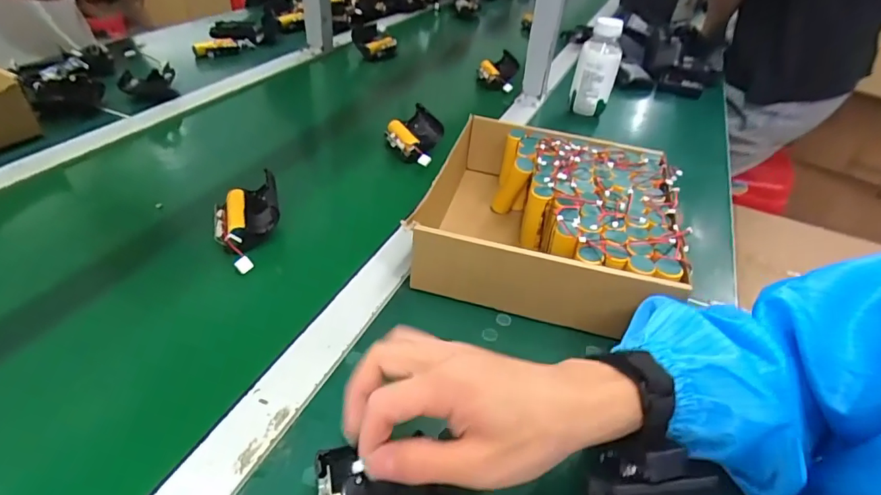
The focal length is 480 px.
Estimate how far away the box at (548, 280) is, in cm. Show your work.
Endpoints: (440, 170), (619, 337)
Real size ~ 25.0 cm
Size in pixels = sqrt((619 - 440)**2 + (337 - 170)**2) = 245 px
Distance from the camera = focal length * real size / size in pixels = 480 * 25.0 / 245 = 49.0 cm
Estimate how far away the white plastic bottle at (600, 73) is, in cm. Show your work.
Endpoints: (611, 17), (583, 115)
Real size ~ 16.0 cm
Size in pixels = sqrt((611 - 583)**2 + (115 - 17)**2) = 102 px
Distance from the camera = focal length * real size / size in pixels = 480 * 16.0 / 102 = 75.3 cm
